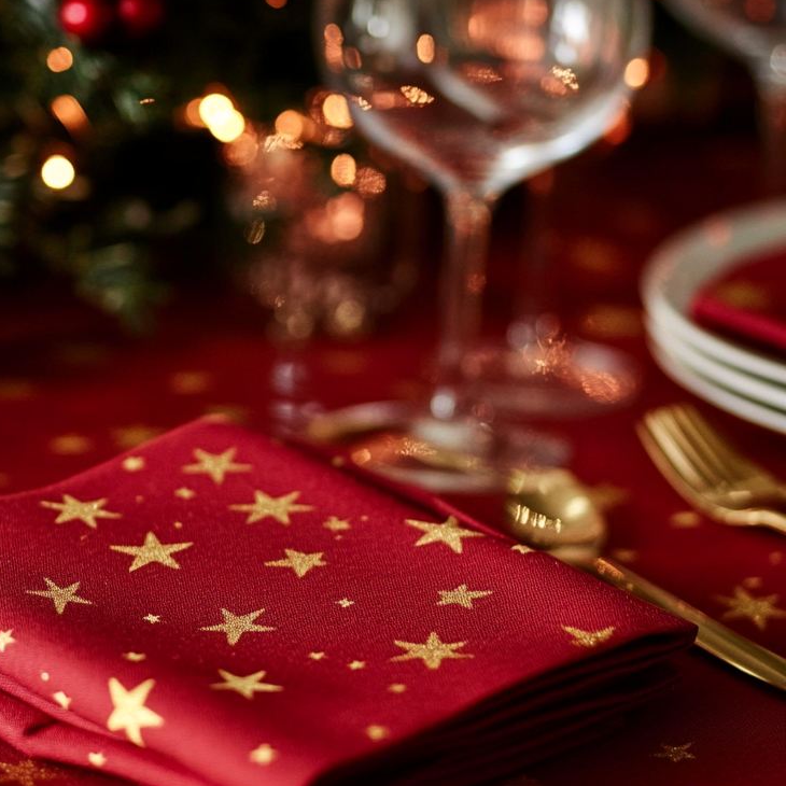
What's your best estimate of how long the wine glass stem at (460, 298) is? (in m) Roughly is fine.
0.09 metres
